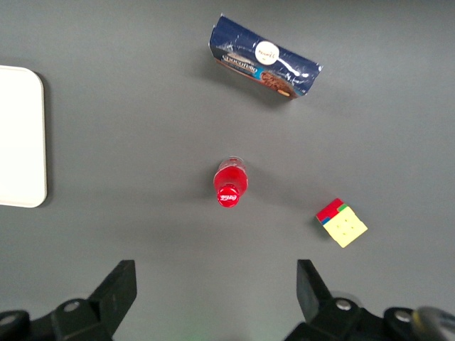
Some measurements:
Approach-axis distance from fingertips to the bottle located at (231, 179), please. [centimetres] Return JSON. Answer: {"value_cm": 21.7}
